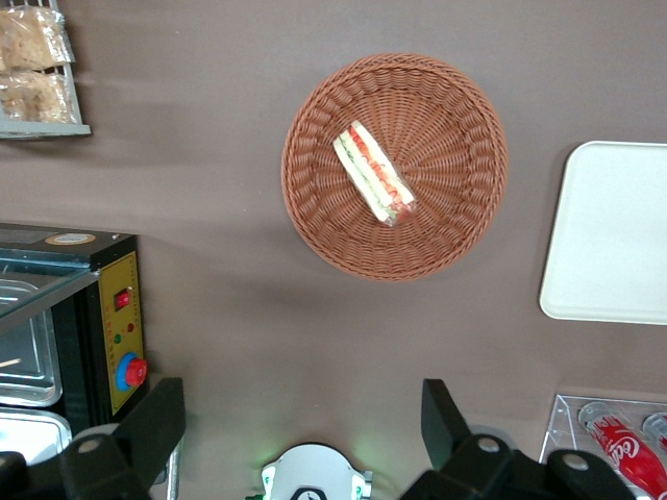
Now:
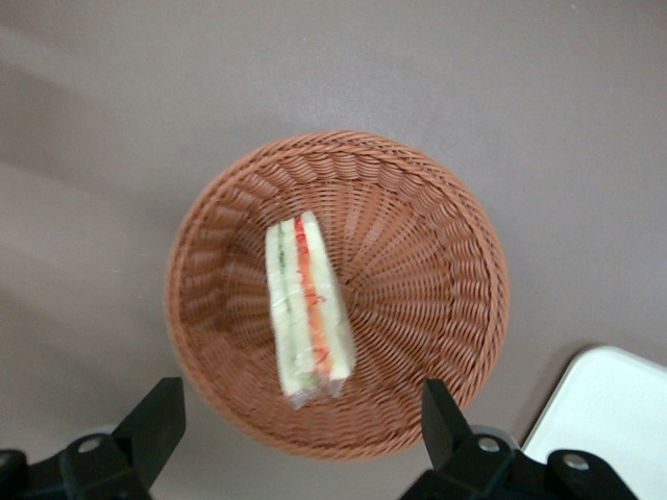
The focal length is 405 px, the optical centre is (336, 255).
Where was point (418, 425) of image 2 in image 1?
[472, 232]
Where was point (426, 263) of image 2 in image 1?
[442, 127]
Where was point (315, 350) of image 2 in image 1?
[389, 192]
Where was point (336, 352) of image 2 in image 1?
[401, 189]
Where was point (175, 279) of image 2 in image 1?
[290, 192]
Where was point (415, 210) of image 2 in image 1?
[422, 95]
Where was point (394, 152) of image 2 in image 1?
[395, 60]
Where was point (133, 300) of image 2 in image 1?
[263, 224]
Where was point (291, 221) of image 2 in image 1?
[346, 131]
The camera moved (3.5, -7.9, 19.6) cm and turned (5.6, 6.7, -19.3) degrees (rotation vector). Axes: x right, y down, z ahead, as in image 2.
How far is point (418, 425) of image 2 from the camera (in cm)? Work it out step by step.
In image 1: (472, 232)
Lens distortion: small
With the camera's turn undone = (472, 232) rotated by (-5.6, -6.7, 19.3) degrees = (416, 308)
Disparity in y = 308 - 425 = -117 px
Pixels from centre = 308 - 255 = 53 px
Depth = (focal length * move down - pixels from centre * move ahead) / disparity = (405 * (-7.9) - 53 * 19.6) / (-117) = (-3199.5 - 1038.8) / (-117) = -4238.3 / (-117) = 36.2 cm
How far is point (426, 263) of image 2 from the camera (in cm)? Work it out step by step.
In image 1: (442, 127)
Lens distortion: small
With the camera's turn undone = (442, 127) rotated by (-5.6, -6.7, 19.3) degrees = (420, 204)
Disparity in y = 204 - 263 = -59 px
Pixels from centre = 204 - 255 = -51 px
Depth = (focal length * move down - pixels from centre * move ahead) / disparity = (405 * (-7.9) - (-51) * 19.6) / (-59) = (-3199.5 - (-999.6)) / (-59) = -2199.9 / (-59) = 37.3 cm
